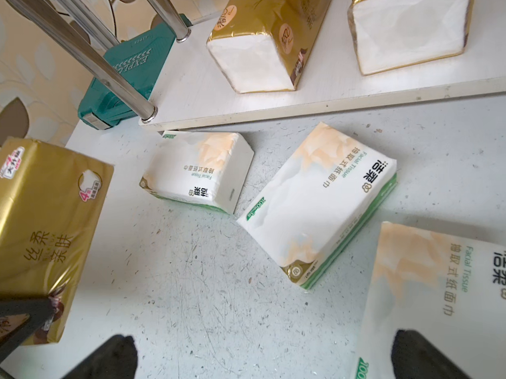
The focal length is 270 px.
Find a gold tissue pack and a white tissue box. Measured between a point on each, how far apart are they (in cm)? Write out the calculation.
Gold tissue pack: at (21, 248), depth ≈ 21.2 cm
White tissue box: at (197, 170), depth ≈ 33.2 cm
Offset across the image ≈ 13.3 cm
Depth offset = 33.2 − 21.2 = 12.0 cm
Straight-line distance = √(offset across the image² + depth offset²) = √(13.3² + 12.0²) = 17.9 cm
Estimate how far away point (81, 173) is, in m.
0.237
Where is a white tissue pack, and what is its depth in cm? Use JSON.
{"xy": [448, 285], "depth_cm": 18.3}
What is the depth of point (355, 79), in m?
0.272
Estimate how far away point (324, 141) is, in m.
0.271
